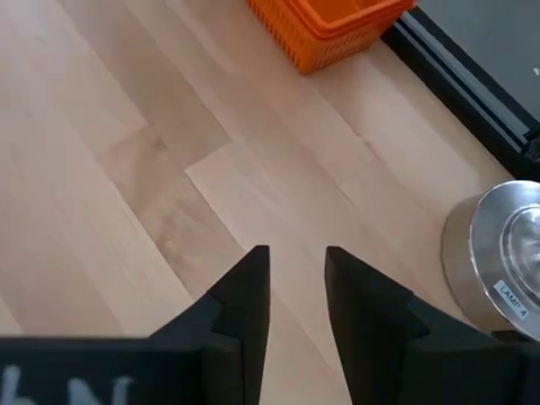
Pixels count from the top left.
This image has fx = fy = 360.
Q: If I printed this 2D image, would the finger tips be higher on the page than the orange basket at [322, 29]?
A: no
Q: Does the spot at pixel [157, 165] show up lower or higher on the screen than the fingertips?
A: higher
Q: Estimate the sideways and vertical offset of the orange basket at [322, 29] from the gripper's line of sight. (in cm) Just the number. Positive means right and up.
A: [3.4, 8.2]
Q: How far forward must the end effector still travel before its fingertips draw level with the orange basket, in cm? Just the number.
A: 20.6
